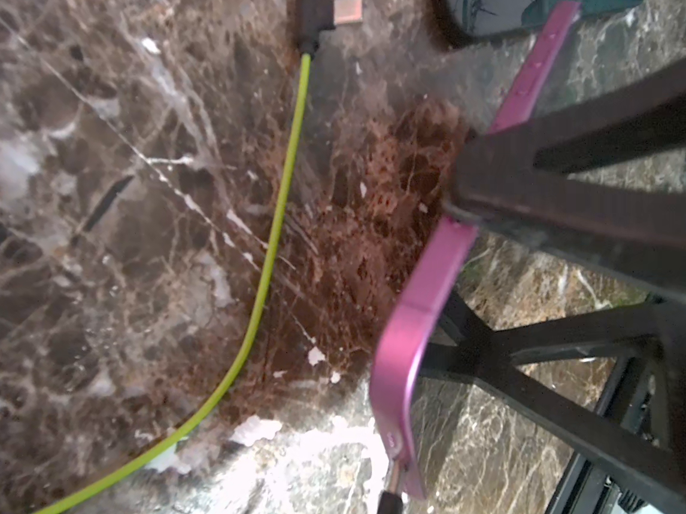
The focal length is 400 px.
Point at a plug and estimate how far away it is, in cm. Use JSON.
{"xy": [319, 12], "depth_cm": 12.0}
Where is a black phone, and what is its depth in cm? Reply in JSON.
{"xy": [499, 0], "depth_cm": 16.3}
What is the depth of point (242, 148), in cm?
11.8
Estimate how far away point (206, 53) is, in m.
0.11
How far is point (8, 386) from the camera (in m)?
0.09
